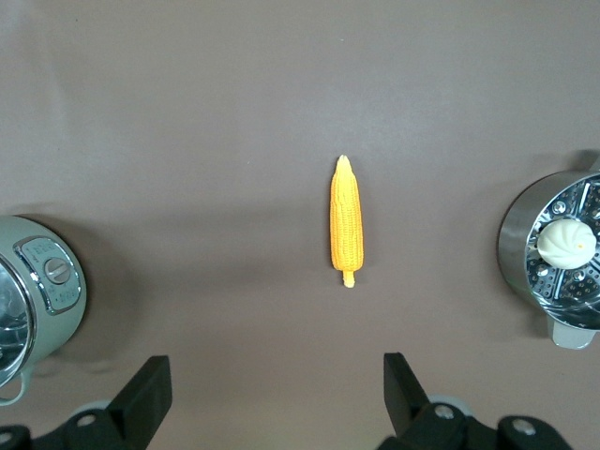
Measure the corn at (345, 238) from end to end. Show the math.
True span ≈ 20.8 cm
Edges: (342, 155), (348, 287)
Span in pixels = √((348 - 342)² + (287 - 155)²) = 132 px
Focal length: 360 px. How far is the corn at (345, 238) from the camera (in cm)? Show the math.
Depth = focal length · true span / span in pixels = 360 · 20.8 / 132 = 56.7 cm
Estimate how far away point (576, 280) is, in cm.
57.1
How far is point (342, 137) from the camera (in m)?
0.566
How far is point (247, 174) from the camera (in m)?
0.581
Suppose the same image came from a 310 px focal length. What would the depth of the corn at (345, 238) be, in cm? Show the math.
Depth = focal length · true span / span in pixels = 310 · 20.8 / 132 = 48.8 cm
